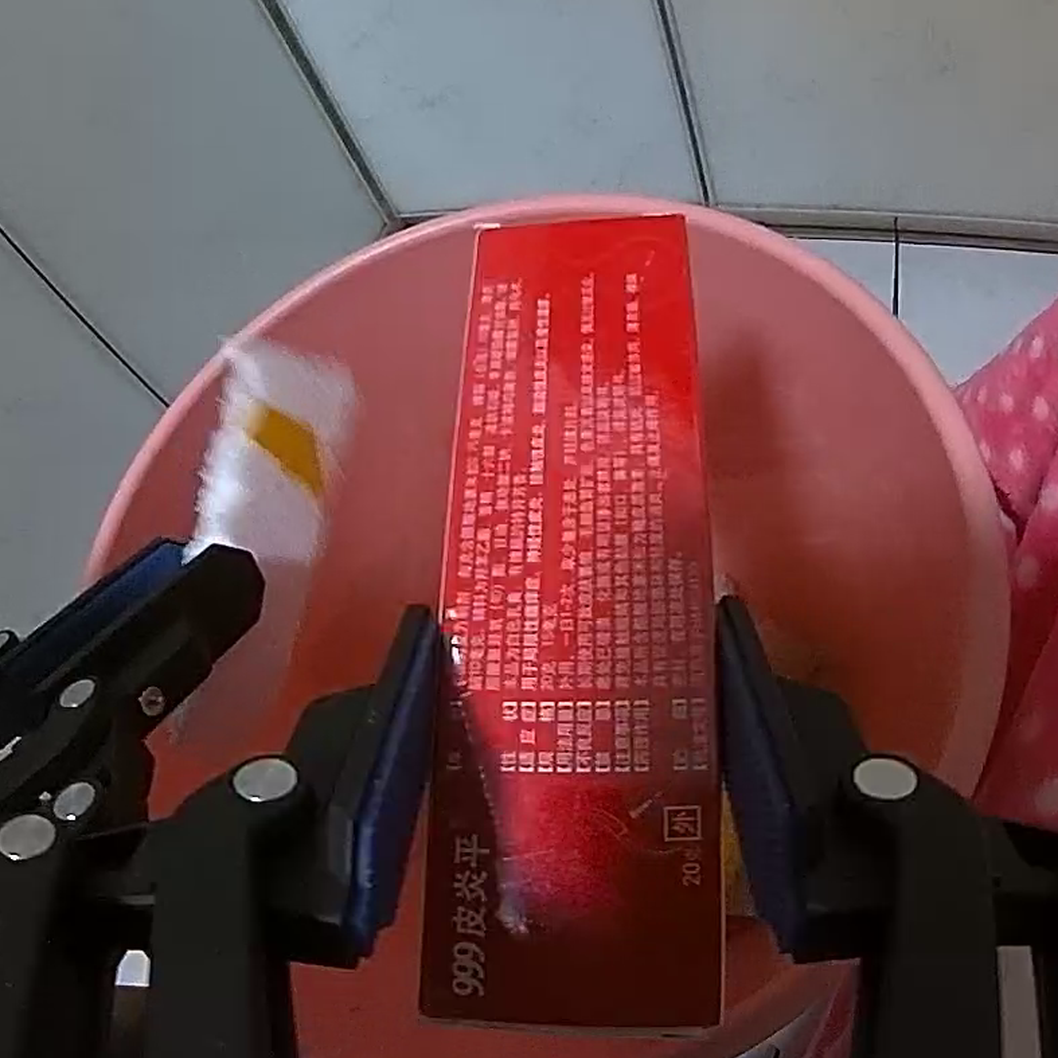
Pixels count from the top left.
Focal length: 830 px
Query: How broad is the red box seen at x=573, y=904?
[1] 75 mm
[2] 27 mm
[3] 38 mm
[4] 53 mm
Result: 3
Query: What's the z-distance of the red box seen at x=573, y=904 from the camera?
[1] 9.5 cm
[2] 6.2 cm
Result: 1
